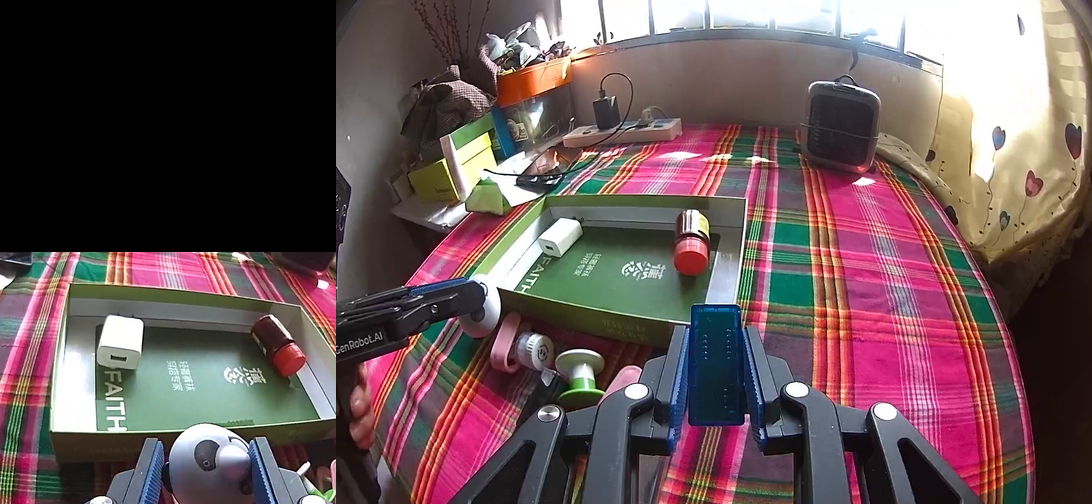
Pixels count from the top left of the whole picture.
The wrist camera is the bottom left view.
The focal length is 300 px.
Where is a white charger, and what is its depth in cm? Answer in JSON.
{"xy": [120, 343], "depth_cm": 21.7}
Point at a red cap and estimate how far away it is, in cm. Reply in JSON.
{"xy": [290, 360], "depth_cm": 26.1}
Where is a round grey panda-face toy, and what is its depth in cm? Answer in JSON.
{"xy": [212, 479], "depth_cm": 11.1}
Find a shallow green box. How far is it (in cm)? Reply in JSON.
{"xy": [316, 428], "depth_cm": 21.2}
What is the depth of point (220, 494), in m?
0.111
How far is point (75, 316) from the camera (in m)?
0.252
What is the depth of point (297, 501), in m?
0.080
